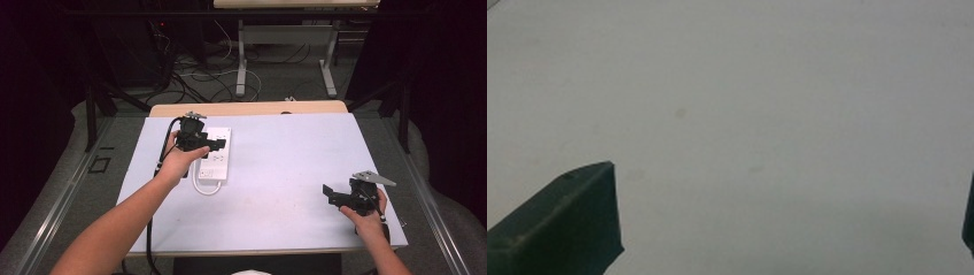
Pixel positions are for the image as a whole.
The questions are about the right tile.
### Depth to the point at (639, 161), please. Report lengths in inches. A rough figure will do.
Approximately 7 inches

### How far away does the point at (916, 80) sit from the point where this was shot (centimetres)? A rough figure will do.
Approximately 18 centimetres

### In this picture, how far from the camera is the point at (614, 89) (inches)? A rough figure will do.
Approximately 9 inches

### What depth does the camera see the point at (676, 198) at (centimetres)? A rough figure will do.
Approximately 17 centimetres

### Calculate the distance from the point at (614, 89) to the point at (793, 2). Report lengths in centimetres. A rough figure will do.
Approximately 13 centimetres

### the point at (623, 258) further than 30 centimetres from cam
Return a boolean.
False

